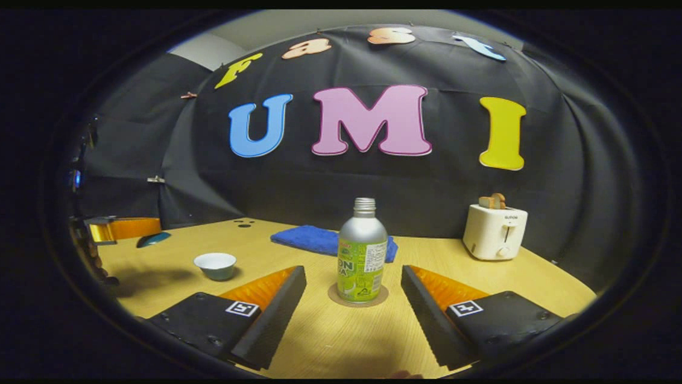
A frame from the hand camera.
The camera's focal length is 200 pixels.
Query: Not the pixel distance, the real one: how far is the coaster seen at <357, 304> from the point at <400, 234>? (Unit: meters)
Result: About 0.411 meters.
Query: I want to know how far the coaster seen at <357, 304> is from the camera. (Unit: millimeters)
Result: Around 242 millimeters.
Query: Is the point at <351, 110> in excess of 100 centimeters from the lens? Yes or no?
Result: No
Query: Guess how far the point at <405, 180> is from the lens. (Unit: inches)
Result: 22.0 inches, roughly.
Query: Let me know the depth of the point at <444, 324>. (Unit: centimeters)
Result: Roughly 5.9 centimeters from the viewpoint.
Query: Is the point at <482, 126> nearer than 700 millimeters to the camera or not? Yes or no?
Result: Yes
